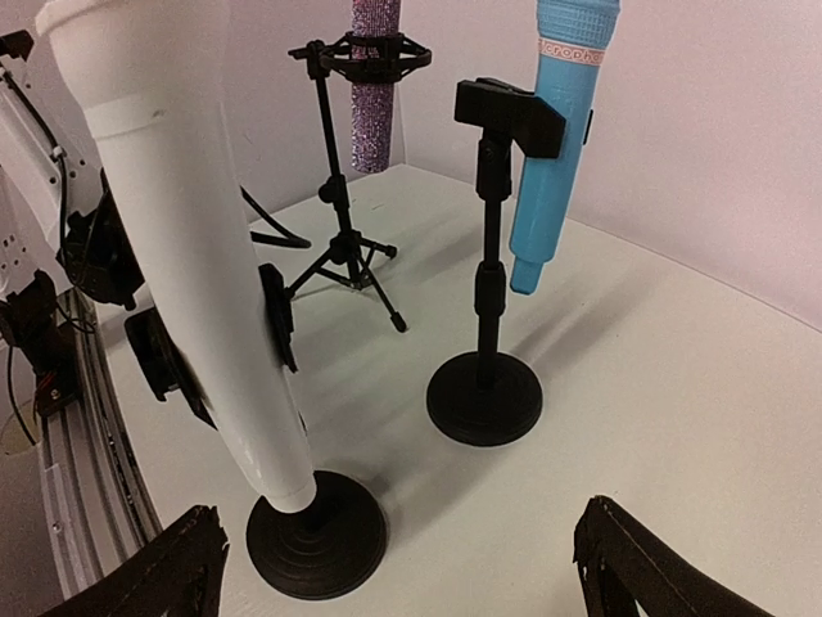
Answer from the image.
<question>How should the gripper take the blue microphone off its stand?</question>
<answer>Grip it gently around its body and ease it out of the holder without tipping the stand.</answer>
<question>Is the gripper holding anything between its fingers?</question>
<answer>No, it's empty.</answer>
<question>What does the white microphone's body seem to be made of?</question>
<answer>It looks like it is made of smooth, hard plastic.</answer>
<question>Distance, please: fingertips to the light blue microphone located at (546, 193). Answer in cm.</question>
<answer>21.3 cm</answer>
